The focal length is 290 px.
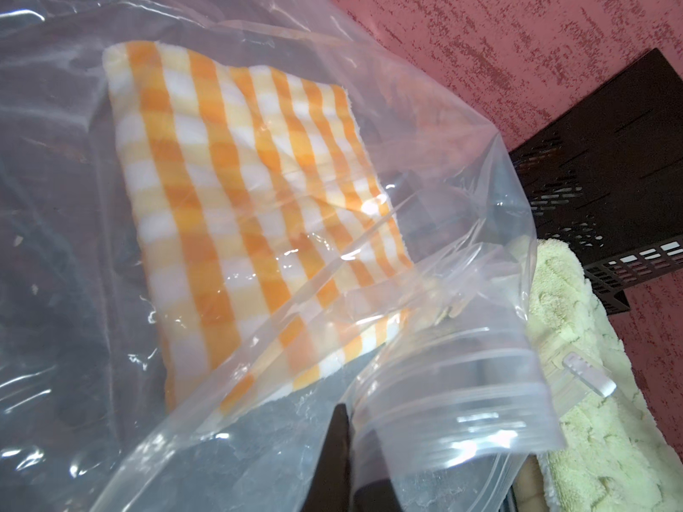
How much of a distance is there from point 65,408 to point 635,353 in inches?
36.15

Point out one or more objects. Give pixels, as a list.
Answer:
- vacuum bag [453, 412]

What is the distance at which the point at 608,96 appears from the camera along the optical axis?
1.396 feet

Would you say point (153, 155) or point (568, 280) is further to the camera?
point (568, 280)

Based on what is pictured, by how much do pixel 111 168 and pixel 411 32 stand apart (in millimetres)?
417

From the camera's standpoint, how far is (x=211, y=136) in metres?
0.22

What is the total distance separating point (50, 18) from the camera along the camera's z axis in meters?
0.22

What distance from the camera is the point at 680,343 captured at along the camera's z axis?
0.55m

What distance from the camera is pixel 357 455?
72mm

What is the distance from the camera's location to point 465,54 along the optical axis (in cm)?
42.8

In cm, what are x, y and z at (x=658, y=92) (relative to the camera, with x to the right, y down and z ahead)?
(43.1, -20.7, 37.2)

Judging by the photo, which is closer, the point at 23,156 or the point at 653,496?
the point at 23,156

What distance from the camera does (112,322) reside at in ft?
0.59

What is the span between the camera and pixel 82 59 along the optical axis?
222 millimetres

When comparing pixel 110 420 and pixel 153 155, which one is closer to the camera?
pixel 110 420

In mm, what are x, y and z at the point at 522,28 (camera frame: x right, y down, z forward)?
(255, -300, 392)

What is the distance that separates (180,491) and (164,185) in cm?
17.8

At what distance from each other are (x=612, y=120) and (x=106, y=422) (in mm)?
653
